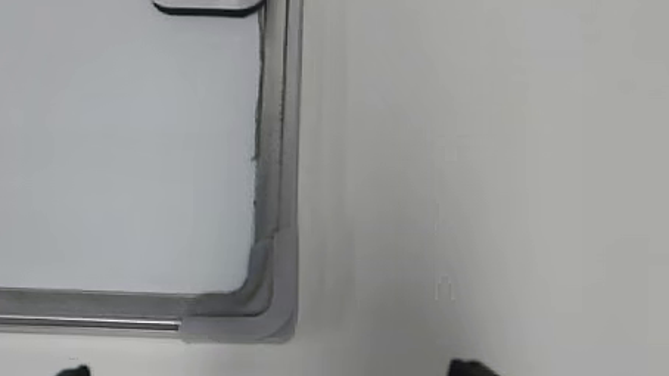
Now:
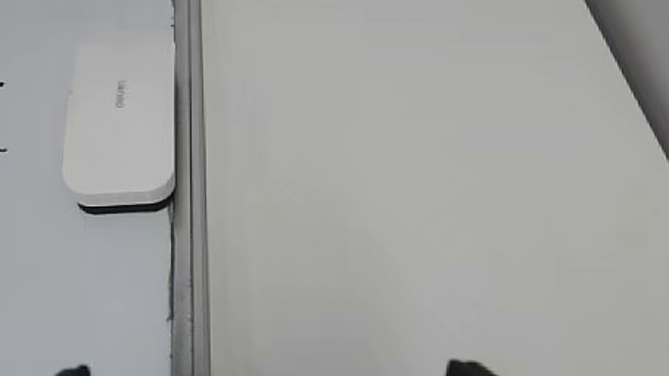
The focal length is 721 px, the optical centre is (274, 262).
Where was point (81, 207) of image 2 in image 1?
[158, 6]
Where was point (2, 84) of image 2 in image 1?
out of view
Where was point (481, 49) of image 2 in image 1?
out of view
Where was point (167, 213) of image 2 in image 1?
[257, 20]
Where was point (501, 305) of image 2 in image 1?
[641, 173]
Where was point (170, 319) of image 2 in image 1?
[255, 158]
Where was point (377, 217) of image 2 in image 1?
[509, 46]
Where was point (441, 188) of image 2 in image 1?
[594, 11]
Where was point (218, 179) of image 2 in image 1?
out of view
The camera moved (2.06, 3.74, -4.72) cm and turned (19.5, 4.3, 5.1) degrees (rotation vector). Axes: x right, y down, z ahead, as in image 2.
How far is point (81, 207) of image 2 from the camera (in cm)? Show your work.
Match in image 1: (158, 6)
Lens distortion: small
Without the rotation = (158, 6) rotated by (-19.5, -4.3, -5.1) degrees = (99, 272)
Shift in y = 272 − 207 = 65 px
Pixels from centre = 272 − 262 = 10 px
Depth = (focal length × move down − pixels from centre × move ahead) ÷ shift = (721 × 3.74 − 10 × (-4.72)) ÷ 65 = (2696.54 − (-47.2)) ÷ 65 = 2743.74 ÷ 65 = 42.2 cm
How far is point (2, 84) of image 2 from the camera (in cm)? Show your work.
Match in image 1: out of view, so can't triangulate
Depth ≈ 47.5 cm
